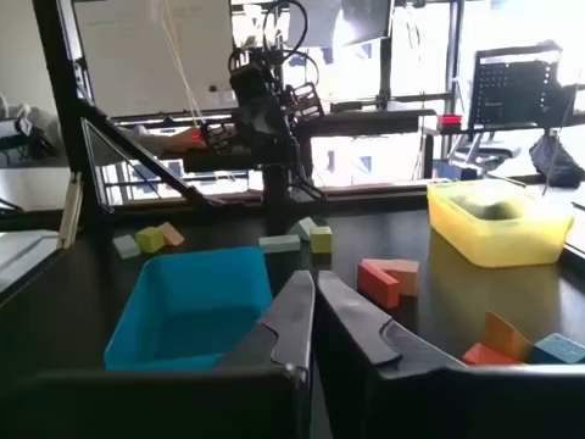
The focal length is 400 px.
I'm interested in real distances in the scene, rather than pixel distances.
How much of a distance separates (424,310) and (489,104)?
2118 mm

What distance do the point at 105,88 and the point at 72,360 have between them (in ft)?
9.98

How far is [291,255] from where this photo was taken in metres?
0.58

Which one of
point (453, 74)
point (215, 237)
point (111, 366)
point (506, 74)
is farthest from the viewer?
point (453, 74)

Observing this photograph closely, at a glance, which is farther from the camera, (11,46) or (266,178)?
(11,46)

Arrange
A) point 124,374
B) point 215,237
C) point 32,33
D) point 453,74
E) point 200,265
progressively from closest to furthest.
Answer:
1. point 124,374
2. point 200,265
3. point 215,237
4. point 32,33
5. point 453,74

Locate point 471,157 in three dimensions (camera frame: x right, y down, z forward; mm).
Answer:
(1424, -492, 3203)

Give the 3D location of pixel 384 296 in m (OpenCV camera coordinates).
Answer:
(0.101, 0.085, 0.439)

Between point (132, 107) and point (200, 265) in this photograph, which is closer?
point (200, 265)

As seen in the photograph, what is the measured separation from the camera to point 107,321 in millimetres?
437

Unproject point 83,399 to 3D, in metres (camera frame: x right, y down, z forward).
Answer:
(-0.019, 0.016, 0.035)

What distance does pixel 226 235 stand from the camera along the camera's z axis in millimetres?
670

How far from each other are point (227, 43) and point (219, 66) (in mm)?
169

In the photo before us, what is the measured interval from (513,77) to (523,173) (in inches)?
64.65

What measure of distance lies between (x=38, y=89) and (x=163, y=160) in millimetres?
2829

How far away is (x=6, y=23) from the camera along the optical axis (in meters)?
2.73

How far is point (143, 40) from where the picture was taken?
282.3cm

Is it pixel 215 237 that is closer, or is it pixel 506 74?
pixel 215 237

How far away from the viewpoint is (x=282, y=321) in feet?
0.24

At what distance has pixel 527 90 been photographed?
2.20 meters

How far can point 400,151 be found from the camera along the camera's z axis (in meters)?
3.17

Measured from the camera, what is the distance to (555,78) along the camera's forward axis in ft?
7.25

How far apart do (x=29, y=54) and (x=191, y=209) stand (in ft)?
9.60

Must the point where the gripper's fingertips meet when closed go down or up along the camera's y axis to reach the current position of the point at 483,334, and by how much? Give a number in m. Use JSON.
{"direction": "down", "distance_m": 0.094}

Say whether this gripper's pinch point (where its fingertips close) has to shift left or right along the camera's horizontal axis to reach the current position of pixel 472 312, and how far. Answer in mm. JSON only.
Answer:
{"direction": "right", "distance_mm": 185}

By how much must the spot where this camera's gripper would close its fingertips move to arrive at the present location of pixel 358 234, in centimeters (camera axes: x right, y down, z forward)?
(10.1, 0.6, 53.9)

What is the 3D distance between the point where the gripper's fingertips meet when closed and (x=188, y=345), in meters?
0.32
